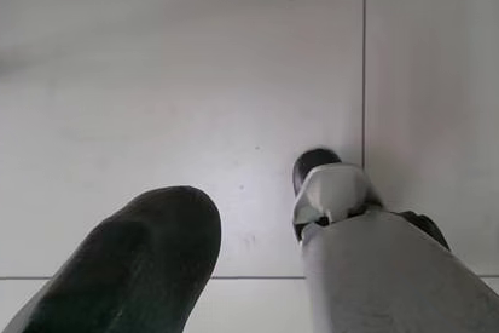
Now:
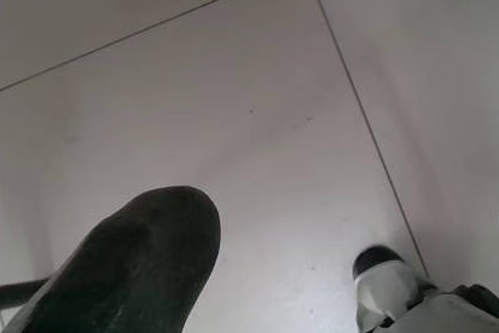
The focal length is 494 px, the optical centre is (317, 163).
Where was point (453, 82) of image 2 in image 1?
[460, 19]
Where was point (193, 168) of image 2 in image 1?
[169, 5]
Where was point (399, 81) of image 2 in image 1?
out of view
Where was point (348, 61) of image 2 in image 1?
out of view
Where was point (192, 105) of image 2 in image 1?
out of view
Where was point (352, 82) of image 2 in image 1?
out of view
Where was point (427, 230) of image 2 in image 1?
[378, 152]
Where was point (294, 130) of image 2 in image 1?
[287, 5]
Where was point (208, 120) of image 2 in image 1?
out of view
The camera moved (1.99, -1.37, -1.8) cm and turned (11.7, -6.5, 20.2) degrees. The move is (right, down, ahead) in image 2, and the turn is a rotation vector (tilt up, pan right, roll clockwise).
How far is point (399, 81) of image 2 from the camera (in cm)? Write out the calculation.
Same point in image 1: out of view, so can't triangulate
Depth ≈ 64.9 cm
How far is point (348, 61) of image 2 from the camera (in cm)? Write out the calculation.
Same point in image 1: out of view, so can't triangulate
Depth ≈ 65.7 cm
